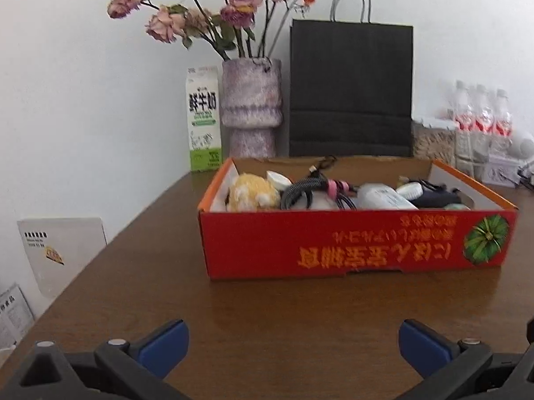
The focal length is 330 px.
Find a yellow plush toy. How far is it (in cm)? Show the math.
Pixel: (253, 198)
Edge pixels: (229, 192), (277, 192)
Apparent size = 277 − 229 = 48 px
Physical size ≈ 5.1 cm
Depth = focal length × physical size ÷ apparent size = 330 × 5.1 ÷ 48 = 35.1 cm
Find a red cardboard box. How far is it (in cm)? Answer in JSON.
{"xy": [355, 245], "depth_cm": 30.4}
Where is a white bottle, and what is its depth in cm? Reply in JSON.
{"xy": [379, 198], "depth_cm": 33.2}
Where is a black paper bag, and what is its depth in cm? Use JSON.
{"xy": [351, 90], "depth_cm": 62.5}
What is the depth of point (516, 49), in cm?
62.7
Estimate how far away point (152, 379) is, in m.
0.072
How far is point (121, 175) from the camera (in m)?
0.830
